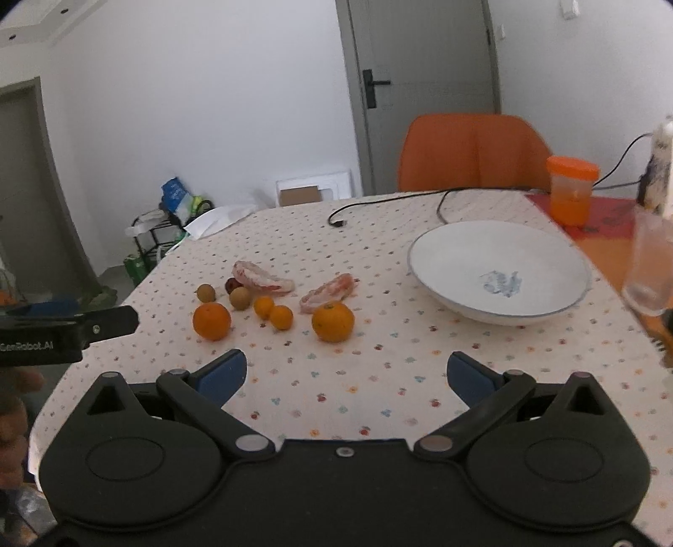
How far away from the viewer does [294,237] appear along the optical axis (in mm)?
514

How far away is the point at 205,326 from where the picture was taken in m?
0.299

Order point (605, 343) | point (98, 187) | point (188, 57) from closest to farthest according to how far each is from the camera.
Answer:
point (605, 343) < point (188, 57) < point (98, 187)

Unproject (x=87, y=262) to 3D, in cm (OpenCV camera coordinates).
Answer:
(-221.4, -12.6, 201.6)

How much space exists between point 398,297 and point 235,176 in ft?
5.880

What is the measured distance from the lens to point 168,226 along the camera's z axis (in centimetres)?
186.2

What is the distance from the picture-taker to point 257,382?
0.843 ft

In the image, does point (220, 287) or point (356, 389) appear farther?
point (220, 287)

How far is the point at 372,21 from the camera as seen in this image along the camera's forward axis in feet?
4.232

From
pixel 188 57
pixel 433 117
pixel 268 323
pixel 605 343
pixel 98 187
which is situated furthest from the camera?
pixel 98 187

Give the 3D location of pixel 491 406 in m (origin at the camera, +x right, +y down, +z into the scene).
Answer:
(0.036, 0.032, 0.067)

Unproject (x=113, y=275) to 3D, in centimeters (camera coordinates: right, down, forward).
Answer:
(-205.8, -1.4, 223.1)

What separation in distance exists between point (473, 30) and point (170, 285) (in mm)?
1911

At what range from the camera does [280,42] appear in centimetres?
138.0

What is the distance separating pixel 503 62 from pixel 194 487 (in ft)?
6.338

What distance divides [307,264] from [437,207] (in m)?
0.276

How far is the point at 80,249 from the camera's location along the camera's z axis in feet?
6.385

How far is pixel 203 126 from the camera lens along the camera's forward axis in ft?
5.427

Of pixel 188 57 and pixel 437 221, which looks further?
pixel 188 57

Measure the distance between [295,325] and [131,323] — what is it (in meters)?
0.177

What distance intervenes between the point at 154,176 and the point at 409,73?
178.3cm

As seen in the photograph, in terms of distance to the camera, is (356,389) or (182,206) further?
(182,206)

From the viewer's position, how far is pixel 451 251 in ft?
1.197
